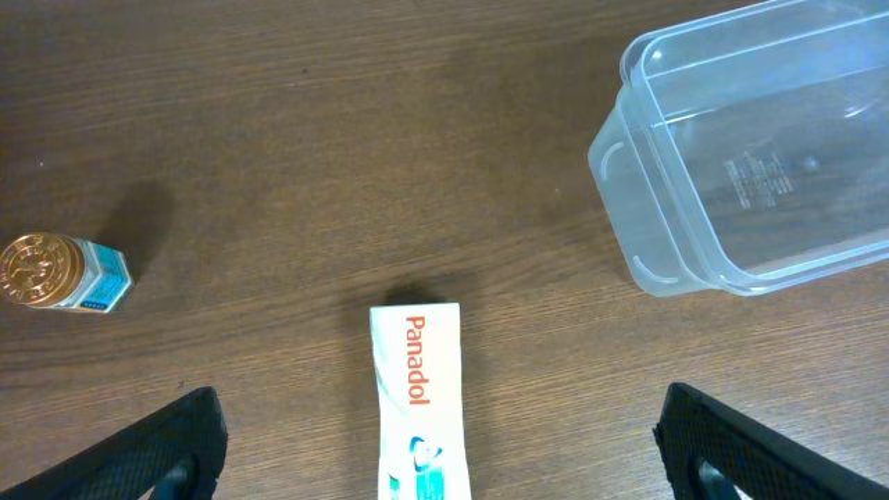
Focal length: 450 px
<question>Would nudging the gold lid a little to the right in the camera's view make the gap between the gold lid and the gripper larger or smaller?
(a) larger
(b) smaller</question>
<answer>b</answer>
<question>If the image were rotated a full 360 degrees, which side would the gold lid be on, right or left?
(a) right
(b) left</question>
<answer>b</answer>
